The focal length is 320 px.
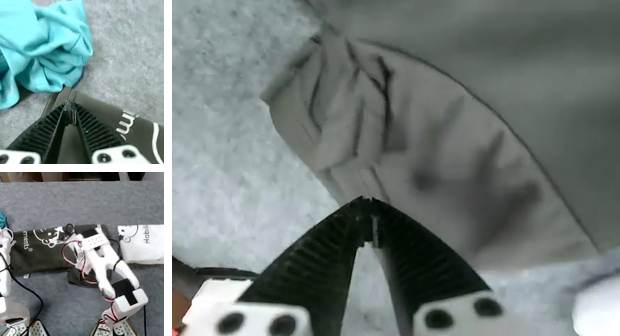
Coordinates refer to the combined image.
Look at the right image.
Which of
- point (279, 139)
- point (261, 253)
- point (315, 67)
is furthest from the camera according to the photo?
point (261, 253)

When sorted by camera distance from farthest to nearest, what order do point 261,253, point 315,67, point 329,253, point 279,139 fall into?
point 261,253
point 279,139
point 315,67
point 329,253

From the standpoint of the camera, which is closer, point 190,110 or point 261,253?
point 190,110

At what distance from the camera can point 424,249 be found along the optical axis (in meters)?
0.102

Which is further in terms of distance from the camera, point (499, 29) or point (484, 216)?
point (484, 216)

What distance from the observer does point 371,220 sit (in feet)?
0.405

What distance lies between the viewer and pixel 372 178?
14.8 cm

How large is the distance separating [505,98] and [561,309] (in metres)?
0.146

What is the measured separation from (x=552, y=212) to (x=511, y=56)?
0.249 ft

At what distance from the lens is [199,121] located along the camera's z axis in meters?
0.143

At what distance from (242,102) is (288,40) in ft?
0.119

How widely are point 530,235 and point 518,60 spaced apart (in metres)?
0.087

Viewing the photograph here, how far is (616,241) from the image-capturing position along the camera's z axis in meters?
0.148

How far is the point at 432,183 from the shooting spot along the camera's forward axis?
144 millimetres

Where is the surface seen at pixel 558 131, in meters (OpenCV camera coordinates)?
(0.062, -0.012, 0.119)

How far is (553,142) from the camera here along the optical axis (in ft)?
0.401

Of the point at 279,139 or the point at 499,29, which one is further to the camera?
the point at 279,139

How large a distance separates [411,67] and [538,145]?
0.058 meters

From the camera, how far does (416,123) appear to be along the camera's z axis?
4.99 inches

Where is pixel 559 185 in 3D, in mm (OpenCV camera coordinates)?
(70, 9, 134)

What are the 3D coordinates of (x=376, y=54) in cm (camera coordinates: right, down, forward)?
(-0.5, -3.9, 11.4)

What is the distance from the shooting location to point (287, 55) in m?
0.119

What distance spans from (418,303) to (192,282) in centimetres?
20.4
